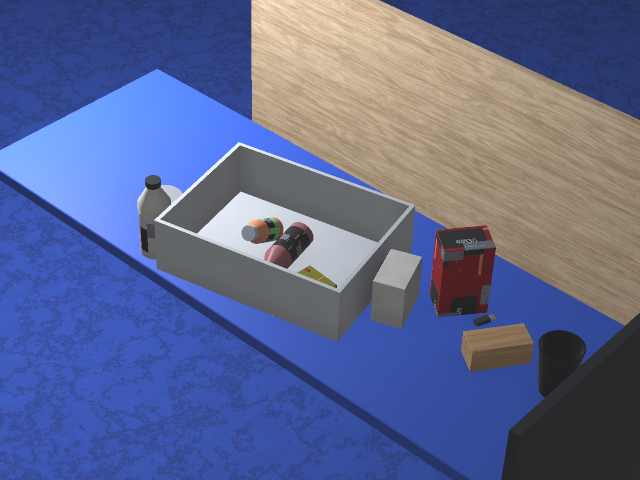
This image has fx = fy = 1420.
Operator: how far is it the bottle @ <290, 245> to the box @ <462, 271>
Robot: 0.35 m.
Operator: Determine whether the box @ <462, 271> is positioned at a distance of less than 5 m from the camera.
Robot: Yes.
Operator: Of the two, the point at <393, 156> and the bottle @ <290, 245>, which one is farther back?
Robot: The point at <393, 156>.
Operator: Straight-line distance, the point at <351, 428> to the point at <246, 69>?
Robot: 1.59 m.
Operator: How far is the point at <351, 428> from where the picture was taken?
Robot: 3.32 m.
